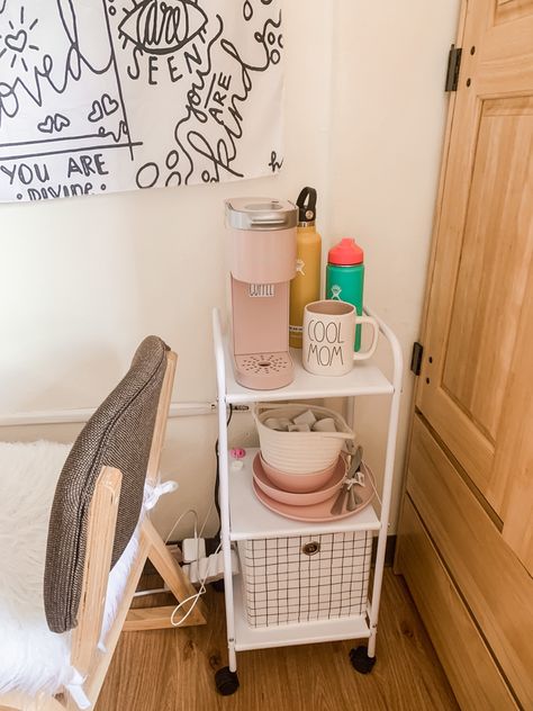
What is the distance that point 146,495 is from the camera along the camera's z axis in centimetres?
113

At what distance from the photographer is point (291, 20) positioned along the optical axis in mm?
1131

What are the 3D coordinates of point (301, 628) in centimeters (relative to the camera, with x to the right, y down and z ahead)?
(9, 68, 133)

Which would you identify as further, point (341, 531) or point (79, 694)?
point (341, 531)

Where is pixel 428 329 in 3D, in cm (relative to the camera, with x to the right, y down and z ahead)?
(42, -7, 135)

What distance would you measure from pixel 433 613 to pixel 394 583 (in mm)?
245

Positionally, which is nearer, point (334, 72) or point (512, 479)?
point (512, 479)

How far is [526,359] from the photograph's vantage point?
3.07 ft

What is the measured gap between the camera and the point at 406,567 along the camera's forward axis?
157 centimetres

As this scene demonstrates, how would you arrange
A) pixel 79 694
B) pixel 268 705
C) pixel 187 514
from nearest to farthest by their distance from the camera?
1. pixel 79 694
2. pixel 268 705
3. pixel 187 514

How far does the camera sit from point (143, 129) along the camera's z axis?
115 cm

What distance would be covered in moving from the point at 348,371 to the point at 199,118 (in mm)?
639

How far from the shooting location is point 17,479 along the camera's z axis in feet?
3.79

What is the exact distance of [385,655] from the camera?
55.2 inches

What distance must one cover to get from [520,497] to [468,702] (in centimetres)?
57

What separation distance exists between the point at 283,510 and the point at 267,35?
102cm

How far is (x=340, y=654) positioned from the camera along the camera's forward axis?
1414mm

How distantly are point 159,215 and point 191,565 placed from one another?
984 mm

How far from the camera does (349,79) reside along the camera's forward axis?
117cm

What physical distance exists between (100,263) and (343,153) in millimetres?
638

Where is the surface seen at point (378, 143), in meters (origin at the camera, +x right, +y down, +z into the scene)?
(0.26, -0.49, 1.23)

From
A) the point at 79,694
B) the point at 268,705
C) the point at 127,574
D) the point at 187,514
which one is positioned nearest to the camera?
the point at 79,694
